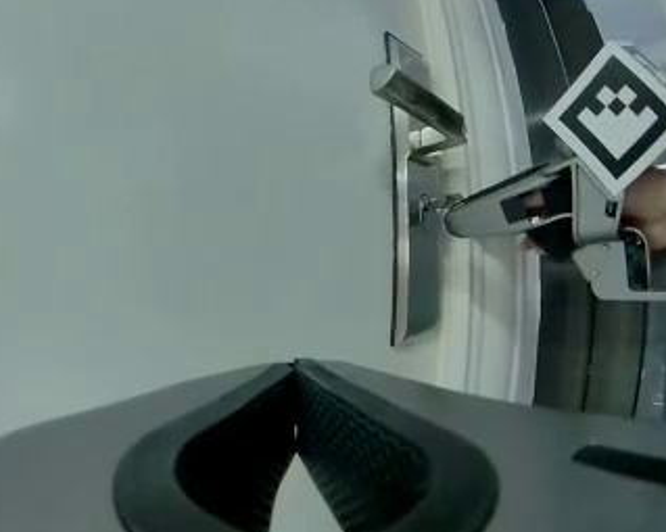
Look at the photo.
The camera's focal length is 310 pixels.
Tell me: the spot at x=358, y=144 or the spot at x=485, y=130, which is nearer the camera?

Weighing the spot at x=358, y=144 against the spot at x=485, y=130 for camera distance, the nearer is the spot at x=358, y=144.

So how far away from us is the spot at x=255, y=44 in this picture? Report lengths in centimetres.

Judging by eye, the spot at x=255, y=44 is 19.5 cm from the camera.

Which is nearest the camera out of the spot at x=145, y=297 and the spot at x=431, y=147?

Measured from the camera, the closer of the spot at x=145, y=297 and the spot at x=431, y=147 is the spot at x=145, y=297.

Measure the spot at x=431, y=147 to the spot at x=497, y=387, straight line. Report lengths in centimetres.

The spot at x=497, y=387 lies at a distance from the spot at x=431, y=147 of about 28.7 cm.

